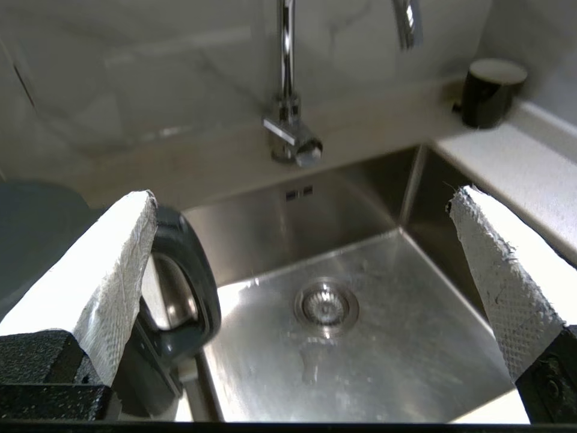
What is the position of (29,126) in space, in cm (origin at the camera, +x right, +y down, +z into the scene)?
(-34.0, -11.8, 49.3)

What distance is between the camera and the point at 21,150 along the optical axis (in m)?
0.51

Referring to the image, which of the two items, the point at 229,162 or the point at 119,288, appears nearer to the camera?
the point at 119,288

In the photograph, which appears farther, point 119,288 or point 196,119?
point 196,119

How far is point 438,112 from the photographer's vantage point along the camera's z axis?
0.75 m

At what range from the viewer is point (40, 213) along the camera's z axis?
215 millimetres

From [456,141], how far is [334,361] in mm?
425

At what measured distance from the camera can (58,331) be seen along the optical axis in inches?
2.55

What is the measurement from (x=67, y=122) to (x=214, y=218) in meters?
0.24

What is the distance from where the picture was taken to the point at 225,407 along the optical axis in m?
0.57

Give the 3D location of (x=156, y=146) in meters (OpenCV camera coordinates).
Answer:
(-0.204, -0.109, 0.595)

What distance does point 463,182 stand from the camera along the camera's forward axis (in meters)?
0.64

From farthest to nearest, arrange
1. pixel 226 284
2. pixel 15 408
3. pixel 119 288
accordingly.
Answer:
pixel 226 284 → pixel 119 288 → pixel 15 408

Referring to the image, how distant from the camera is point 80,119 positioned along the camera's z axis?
518 mm

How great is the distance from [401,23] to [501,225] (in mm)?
380

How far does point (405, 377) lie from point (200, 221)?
15.73 inches

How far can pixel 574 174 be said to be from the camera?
616 mm

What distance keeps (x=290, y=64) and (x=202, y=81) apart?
0.13 meters

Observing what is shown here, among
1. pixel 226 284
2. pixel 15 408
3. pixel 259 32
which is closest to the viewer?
pixel 15 408

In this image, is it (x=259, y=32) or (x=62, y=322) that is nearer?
(x=62, y=322)

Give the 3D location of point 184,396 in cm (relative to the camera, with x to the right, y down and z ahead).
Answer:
(-10.0, 17.3, 36.8)

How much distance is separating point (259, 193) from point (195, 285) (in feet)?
1.19

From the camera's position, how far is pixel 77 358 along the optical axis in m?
0.07
